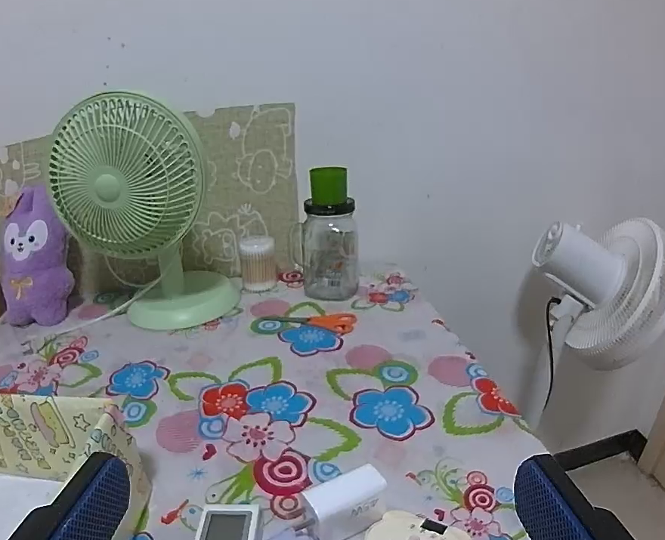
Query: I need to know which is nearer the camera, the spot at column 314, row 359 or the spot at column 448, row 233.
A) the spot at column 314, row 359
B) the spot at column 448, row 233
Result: A
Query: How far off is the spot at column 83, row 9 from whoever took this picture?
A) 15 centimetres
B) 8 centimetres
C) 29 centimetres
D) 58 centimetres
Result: D
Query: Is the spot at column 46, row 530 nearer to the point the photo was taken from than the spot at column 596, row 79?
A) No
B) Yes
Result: B
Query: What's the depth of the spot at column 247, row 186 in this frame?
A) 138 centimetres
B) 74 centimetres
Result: B
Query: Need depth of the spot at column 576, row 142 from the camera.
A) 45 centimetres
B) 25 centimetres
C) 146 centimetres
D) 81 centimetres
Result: D
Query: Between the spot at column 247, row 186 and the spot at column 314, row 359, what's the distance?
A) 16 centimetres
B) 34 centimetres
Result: B
